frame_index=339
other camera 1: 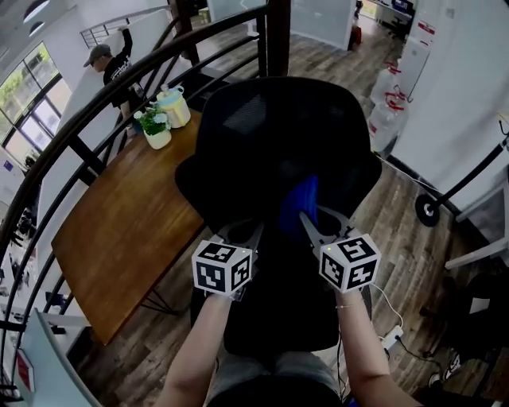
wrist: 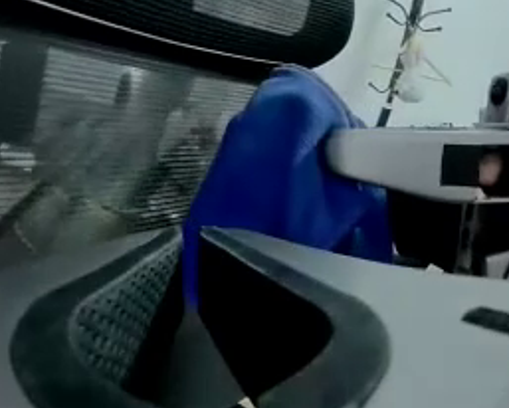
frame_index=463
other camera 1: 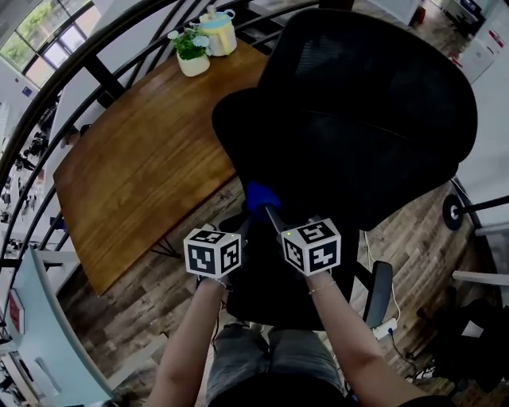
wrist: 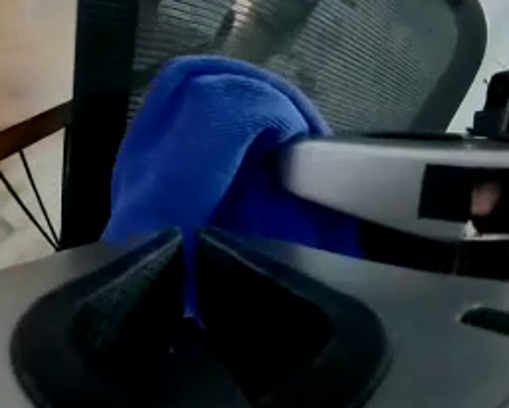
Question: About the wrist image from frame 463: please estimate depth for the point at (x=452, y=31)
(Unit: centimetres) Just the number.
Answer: 32.8

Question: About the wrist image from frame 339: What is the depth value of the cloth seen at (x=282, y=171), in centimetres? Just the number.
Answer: 15.5

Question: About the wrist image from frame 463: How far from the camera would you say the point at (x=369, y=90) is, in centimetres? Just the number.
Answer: 30.4

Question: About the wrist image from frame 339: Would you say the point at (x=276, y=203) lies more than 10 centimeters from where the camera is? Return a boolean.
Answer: True

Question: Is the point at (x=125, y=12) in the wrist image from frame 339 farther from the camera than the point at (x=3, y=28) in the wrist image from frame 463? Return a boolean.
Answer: False

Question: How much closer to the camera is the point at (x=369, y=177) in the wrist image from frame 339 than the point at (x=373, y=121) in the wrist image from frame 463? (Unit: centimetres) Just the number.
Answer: 19.1

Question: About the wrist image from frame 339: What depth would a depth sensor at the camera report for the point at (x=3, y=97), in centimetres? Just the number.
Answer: 12.3

